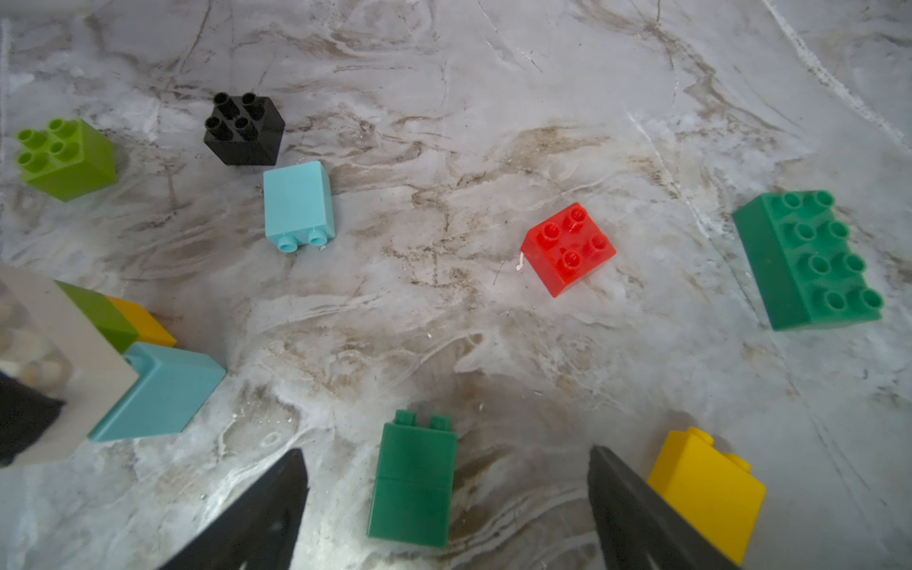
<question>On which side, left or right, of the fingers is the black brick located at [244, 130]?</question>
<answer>Left</answer>
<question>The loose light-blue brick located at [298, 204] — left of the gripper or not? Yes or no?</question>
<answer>Yes</answer>
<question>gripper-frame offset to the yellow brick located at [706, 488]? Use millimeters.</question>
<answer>101 millimeters to the right, 37 millimeters down, 18 millimeters forward</answer>
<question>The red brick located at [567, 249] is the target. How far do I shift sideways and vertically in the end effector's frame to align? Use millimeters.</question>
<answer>57 millimeters to the right, 32 millimeters up</answer>
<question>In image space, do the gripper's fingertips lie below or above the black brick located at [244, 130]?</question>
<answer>Below</answer>
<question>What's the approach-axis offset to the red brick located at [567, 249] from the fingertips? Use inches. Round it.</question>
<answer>About 3 inches</answer>
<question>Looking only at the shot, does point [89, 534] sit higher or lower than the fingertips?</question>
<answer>Lower</answer>
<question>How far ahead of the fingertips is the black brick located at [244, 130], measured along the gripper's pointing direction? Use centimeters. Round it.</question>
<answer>About 13 centimeters</answer>
